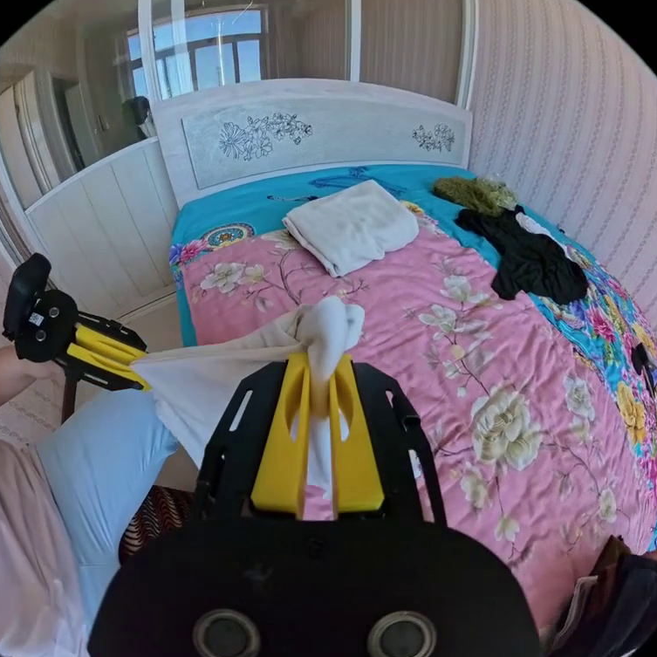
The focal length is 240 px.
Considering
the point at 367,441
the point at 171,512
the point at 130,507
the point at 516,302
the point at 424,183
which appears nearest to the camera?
the point at 367,441

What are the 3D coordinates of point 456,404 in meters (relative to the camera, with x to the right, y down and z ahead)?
(0.237, 0.134, 0.400)

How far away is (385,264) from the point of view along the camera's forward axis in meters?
0.625

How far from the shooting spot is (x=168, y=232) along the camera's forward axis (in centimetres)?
108.9

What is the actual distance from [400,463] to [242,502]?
47mm

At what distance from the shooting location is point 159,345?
117.1cm

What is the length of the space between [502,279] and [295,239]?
628 mm

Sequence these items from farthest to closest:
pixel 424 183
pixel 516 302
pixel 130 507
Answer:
1. pixel 424 183
2. pixel 516 302
3. pixel 130 507

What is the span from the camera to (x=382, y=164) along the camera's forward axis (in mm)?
1224

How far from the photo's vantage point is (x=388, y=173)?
3.902 feet

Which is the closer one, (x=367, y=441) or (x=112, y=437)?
(x=367, y=441)

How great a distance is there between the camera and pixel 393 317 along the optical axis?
0.519 metres

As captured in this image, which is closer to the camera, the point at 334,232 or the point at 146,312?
the point at 334,232

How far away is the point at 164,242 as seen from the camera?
43.86 inches

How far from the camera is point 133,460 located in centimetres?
29.4

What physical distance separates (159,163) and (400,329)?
1266 mm

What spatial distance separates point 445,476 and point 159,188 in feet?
4.885

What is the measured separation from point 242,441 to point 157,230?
1.425 metres

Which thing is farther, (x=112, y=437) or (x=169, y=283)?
(x=169, y=283)

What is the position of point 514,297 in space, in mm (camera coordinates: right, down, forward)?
(517, -98, 570)

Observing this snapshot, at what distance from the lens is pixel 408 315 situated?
0.526 meters

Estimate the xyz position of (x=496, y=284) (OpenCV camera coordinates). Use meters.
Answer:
(0.484, -0.135, 0.609)

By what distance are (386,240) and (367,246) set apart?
0.193 feet
